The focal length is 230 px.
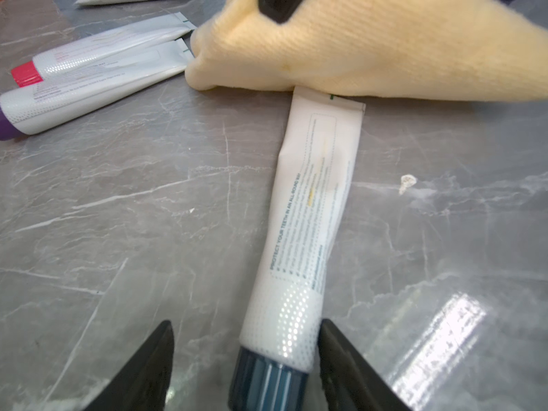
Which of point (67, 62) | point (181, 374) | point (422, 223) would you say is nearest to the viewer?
point (181, 374)

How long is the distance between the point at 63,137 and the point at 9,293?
0.114 metres

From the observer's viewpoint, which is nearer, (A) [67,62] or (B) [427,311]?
(B) [427,311]

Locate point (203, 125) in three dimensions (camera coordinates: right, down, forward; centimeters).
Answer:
(-5.3, -5.6, 16.6)

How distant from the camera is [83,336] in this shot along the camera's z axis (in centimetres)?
10.9

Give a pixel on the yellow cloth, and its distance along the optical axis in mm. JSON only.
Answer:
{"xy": [388, 49], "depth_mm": 117}

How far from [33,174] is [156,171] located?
4.03 inches

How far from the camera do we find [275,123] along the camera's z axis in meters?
0.164

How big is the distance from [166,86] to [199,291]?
0.163 meters

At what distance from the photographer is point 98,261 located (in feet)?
0.411

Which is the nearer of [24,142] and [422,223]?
[422,223]

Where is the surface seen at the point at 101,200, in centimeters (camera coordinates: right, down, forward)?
(-11.7, -0.3, 14.2)

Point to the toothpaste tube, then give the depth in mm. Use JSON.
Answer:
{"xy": [310, 199], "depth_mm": 125}

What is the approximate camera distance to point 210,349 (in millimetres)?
107

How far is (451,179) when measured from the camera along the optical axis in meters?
0.141

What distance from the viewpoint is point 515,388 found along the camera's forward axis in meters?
0.102

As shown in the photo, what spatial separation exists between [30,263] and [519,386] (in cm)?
24.8

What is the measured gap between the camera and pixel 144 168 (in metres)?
0.152

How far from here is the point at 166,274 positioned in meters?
0.122
